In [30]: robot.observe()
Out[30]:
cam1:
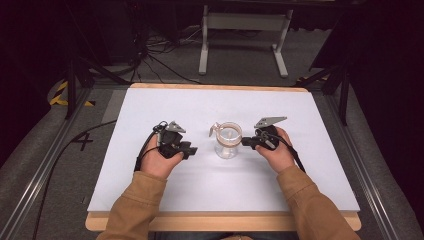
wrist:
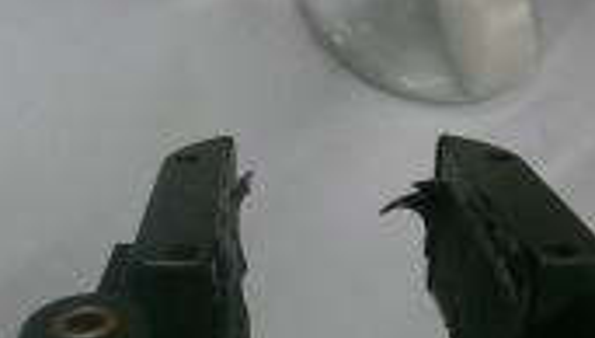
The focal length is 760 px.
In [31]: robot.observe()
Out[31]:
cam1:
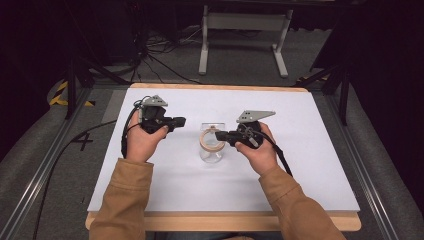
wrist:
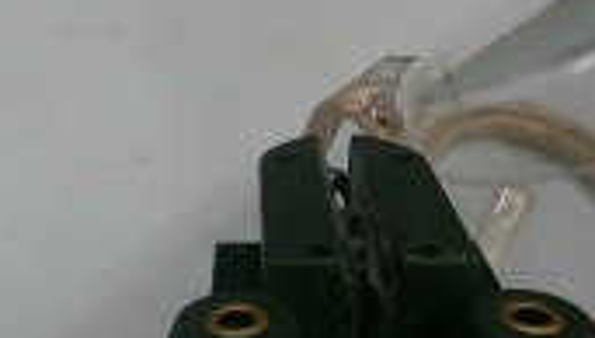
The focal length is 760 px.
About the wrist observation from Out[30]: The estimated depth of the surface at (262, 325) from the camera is 17.4 cm.
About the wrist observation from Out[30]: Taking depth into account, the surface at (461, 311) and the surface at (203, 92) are 12.1 cm apart.
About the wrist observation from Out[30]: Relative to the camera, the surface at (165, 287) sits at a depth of 7.8 cm.
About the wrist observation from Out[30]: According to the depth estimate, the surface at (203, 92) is 20.0 cm from the camera.
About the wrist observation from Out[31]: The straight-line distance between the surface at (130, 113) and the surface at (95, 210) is 5.1 cm.
